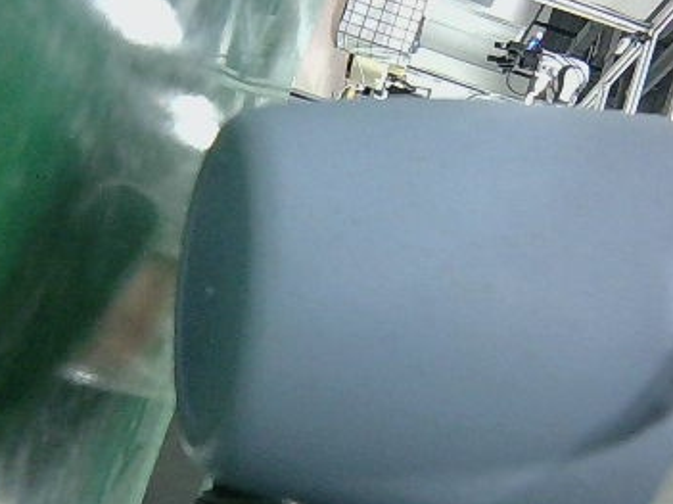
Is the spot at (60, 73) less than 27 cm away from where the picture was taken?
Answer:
Yes
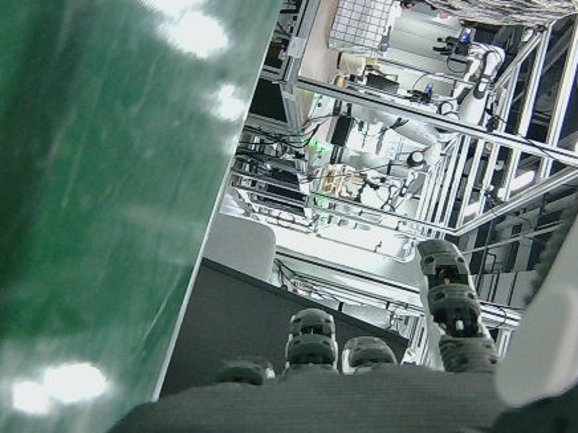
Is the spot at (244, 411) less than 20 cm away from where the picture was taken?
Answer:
Yes
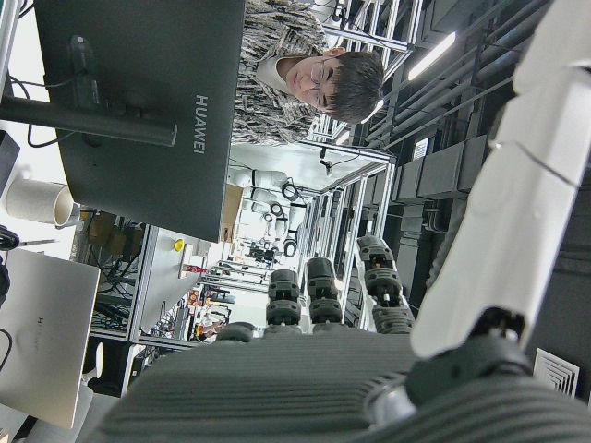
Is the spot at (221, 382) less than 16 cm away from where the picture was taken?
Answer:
Yes
